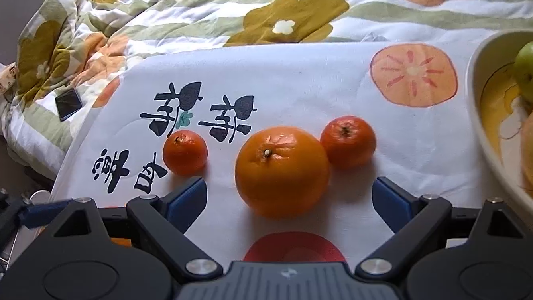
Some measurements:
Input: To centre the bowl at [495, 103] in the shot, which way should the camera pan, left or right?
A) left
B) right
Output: B)
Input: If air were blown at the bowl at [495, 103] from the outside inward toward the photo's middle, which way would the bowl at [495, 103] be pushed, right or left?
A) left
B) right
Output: A)
